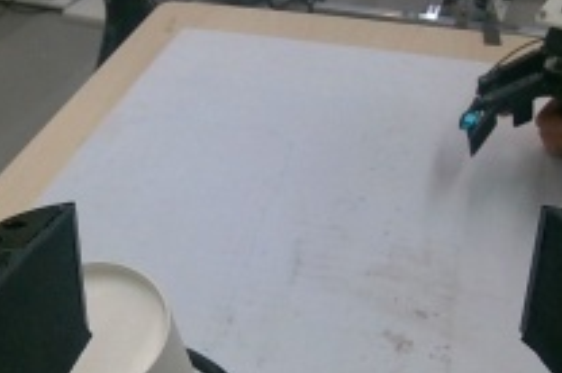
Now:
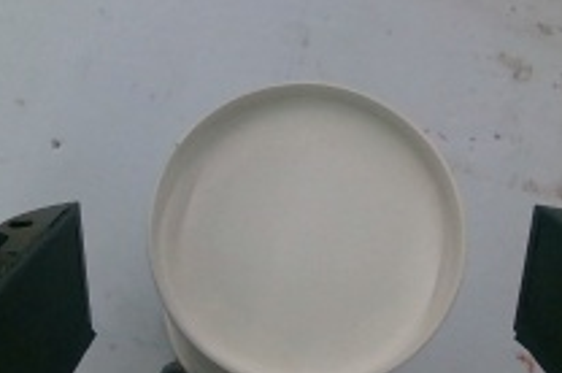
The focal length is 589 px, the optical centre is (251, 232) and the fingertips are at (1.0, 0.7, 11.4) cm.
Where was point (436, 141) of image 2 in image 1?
out of view
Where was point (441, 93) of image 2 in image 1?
[337, 359]
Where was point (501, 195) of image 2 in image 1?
out of view
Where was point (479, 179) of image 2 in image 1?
out of view
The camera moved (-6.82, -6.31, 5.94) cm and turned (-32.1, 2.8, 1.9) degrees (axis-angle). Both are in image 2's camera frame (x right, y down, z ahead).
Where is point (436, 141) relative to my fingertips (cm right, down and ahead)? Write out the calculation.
Same point in image 1: out of view, so can't triangulate
Estimated depth ~ 31.8 cm
Right of the camera = (x - centre x) * depth / focal length = (436 - 251) * 31.8 / 589 = 10.0 cm
Down from the camera = (y - centre y) * depth / focal length = (141 - 232) * 31.8 / 589 = -4.9 cm
Offset = (right, down, depth) - fingertips = (10.0, -4.9, 31.8) - (1.0, 0.7, 11.4) = (9.0, -5.6, 20.4) cm
Would closing now pinch that exact spot? no
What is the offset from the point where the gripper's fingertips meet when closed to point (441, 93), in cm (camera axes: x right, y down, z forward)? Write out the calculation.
Same point in image 1: (337, 359)
Lens distortion: small
Without the rotation = (337, 359) rotated by (32.1, -2.8, -1.9) degrees = (308, 16)
Shift in x = 308 - 441 = -133 px
Pixels from centre = 308 - 251 = 57 px
Depth = (focal length * move right - pixels from centre * move ahead) / shift = (589 * (-6.82) - 57 * 5.94) / (-133) = (-4016.98 - 338.58) / (-133) = -4355.56 / (-133) = 32.7 cm
Right of the camera = (x - centre x) * depth / focal length = (441 - 251) * 32.7 / 589 = 10.5 cm
Down from the camera = (y - centre y) * depth / focal length = (93 - 232) * 32.7 / 589 = -7.7 cm
Offset = (right, down, depth) - fingertips = (10.5, -7.7, 32.7) - (1.0, 0.7, 11.4) = (9.5, -8.4, 21.3) cm
Would closing now pinch that exact spot? no
